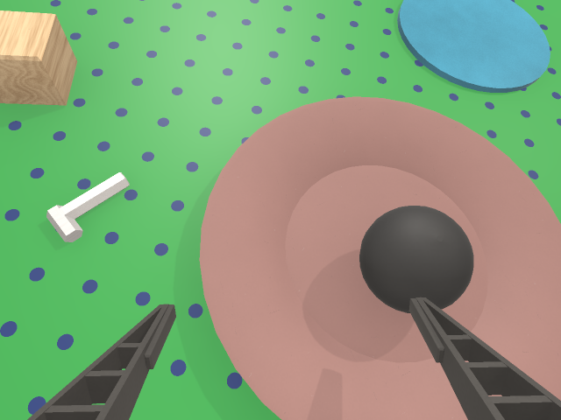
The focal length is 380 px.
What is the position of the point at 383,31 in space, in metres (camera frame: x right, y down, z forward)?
(0.068, -0.119, 0.252)

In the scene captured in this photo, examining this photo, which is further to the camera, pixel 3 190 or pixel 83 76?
pixel 83 76

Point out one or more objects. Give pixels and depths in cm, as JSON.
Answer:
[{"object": "plate", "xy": [314, 282], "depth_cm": 16.6}, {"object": "coaster", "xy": [476, 42], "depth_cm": 25.1}, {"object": "hex key", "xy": [81, 206], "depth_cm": 16.7}, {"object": "cube", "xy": [34, 59], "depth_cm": 17.0}, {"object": "ball", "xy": [416, 257], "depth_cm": 13.2}]

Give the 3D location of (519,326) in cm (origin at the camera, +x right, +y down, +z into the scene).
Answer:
(10.1, 4.9, 16.1)

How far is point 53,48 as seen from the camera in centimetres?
18.2

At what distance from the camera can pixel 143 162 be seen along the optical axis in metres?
0.19

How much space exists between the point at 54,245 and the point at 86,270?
0.062 feet

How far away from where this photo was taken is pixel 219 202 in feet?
0.55

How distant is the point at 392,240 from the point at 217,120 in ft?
0.38

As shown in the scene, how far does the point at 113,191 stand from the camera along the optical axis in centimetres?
17.4

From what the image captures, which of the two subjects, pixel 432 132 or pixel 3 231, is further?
pixel 432 132

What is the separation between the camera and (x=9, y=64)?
0.562 feet

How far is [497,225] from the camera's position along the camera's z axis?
0.18 meters

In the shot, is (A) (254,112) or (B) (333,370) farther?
(A) (254,112)

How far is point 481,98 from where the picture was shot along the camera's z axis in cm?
23.4

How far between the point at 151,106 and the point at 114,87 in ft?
0.08

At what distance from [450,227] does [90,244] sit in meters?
0.15

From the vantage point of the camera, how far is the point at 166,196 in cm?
18.1
